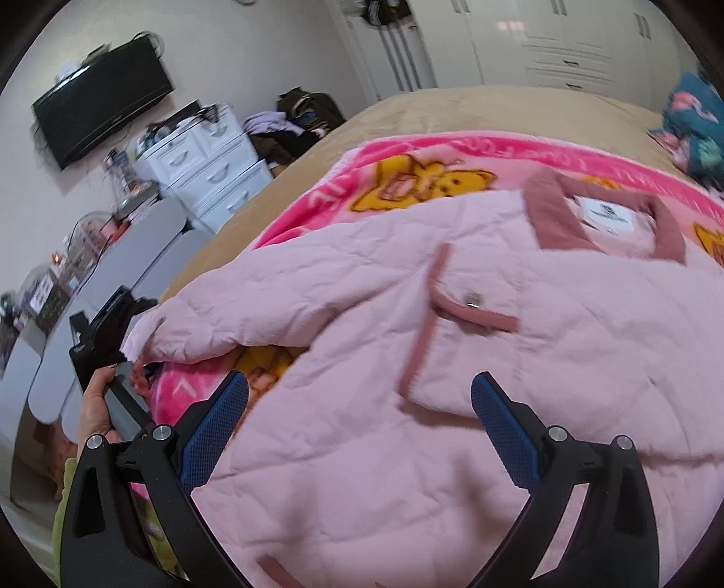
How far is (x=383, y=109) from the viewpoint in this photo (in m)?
0.97

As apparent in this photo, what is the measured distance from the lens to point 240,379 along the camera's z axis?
10.3 centimetres

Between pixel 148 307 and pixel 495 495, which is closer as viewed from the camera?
pixel 495 495

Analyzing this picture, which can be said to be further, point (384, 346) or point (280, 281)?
point (280, 281)

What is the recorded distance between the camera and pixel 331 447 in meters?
0.18

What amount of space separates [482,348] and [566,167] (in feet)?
1.33

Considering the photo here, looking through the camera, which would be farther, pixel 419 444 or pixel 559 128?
pixel 559 128

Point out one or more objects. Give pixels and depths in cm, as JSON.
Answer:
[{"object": "collar", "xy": [555, 213], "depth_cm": 23.2}, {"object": "pink quilted jacket", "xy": [452, 385], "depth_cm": 16.3}, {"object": "bright pink cartoon-bear blanket", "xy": [407, 180], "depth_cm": 43.0}]

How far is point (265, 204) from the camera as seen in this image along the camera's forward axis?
604 millimetres

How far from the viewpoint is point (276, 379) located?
25.8 cm

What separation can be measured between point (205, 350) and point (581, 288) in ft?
1.17

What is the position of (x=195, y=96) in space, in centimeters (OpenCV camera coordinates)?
(-101.0, -123.9, 113.9)

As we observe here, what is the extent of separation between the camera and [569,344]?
142 mm

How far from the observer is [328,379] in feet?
0.69

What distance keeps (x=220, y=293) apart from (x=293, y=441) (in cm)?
22.1

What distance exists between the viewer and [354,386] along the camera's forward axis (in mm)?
202

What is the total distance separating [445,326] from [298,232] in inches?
11.79

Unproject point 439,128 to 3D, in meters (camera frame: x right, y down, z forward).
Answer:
(0.212, -0.452, 0.623)
